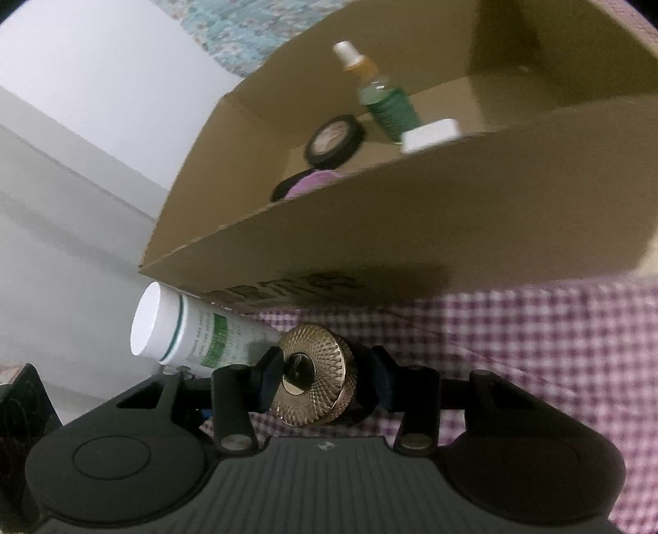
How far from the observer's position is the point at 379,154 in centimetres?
24.2

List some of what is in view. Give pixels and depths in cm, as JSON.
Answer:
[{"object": "cardboard box", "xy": [411, 230], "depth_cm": 11.6}, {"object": "black tape roll", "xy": [335, 140], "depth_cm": 27.6}, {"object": "green dropper bottle", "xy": [387, 103], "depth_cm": 19.7}, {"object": "ribbed gold lid", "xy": [317, 357], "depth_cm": 13.1}, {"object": "small white block", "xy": [430, 134], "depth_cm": 17.9}]

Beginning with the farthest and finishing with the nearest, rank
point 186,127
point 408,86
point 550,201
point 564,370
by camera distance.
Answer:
point 186,127 → point 408,86 → point 564,370 → point 550,201

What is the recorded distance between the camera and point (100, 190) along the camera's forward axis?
805 millimetres

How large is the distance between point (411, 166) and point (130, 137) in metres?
0.833

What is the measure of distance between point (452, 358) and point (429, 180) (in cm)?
10.7

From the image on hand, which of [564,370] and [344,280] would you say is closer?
[564,370]

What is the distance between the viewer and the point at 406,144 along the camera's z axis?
0.188 meters

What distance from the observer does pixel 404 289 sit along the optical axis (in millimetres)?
171

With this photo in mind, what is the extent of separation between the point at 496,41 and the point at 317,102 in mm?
190

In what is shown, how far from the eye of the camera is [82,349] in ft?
2.573

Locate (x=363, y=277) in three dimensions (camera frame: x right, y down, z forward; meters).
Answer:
(0.019, -0.001, 0.163)

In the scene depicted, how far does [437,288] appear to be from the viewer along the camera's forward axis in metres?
0.165

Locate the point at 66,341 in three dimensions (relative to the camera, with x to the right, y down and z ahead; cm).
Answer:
(-87.0, 20.5, 73.7)

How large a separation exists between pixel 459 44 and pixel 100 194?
3.551 feet

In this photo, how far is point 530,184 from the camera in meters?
0.080

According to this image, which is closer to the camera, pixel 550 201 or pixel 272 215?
pixel 550 201

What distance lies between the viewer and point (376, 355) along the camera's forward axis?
4.65 inches
